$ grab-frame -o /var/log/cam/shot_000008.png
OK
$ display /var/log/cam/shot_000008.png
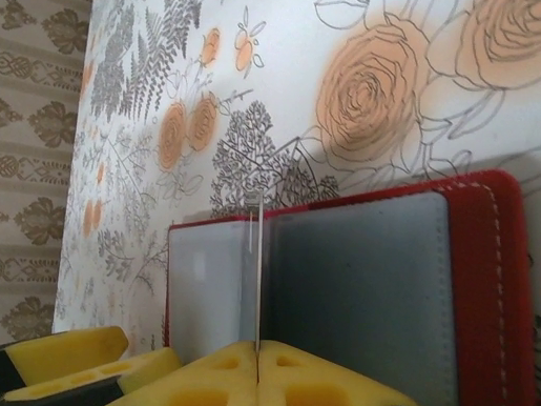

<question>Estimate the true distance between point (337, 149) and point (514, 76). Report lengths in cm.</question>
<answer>5.0 cm</answer>
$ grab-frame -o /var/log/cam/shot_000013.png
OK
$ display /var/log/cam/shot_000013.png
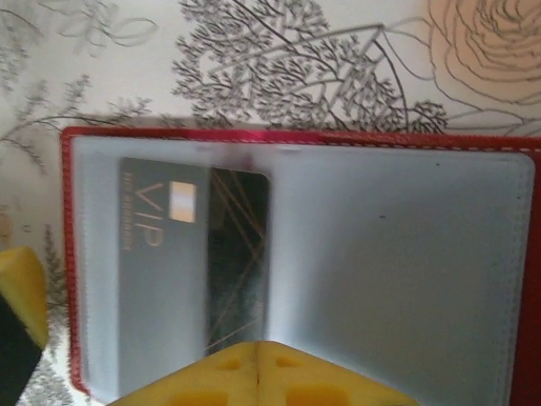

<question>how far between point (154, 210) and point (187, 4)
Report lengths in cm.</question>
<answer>6.4 cm</answer>
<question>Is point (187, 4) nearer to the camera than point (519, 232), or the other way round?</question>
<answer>point (519, 232)</answer>
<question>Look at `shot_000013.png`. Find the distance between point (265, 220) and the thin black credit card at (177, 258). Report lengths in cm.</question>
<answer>3.6 cm</answer>
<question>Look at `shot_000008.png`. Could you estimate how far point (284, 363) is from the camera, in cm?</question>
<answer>8.1 cm</answer>
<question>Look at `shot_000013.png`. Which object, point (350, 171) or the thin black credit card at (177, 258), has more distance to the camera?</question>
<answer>the thin black credit card at (177, 258)</answer>
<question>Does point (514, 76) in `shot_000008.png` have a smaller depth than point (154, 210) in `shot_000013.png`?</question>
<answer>yes</answer>
